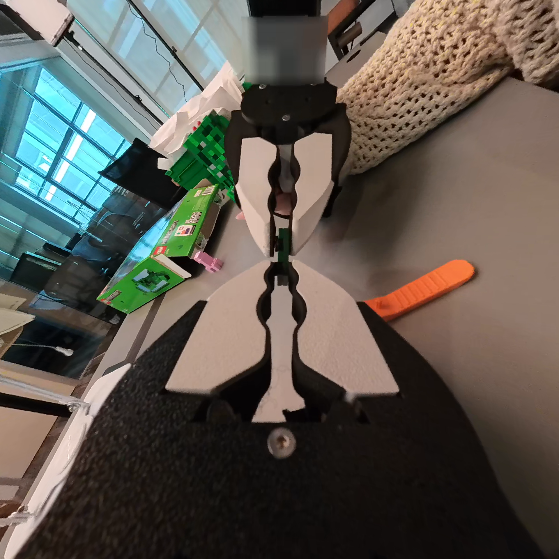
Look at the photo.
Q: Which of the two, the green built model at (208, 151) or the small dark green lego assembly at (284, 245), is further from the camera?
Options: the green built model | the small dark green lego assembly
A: the green built model
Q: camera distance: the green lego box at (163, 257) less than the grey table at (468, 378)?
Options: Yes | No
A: No
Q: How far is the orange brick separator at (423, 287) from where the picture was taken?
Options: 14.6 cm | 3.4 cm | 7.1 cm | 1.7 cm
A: 14.6 cm
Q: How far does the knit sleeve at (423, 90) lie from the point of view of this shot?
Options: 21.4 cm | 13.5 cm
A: 21.4 cm
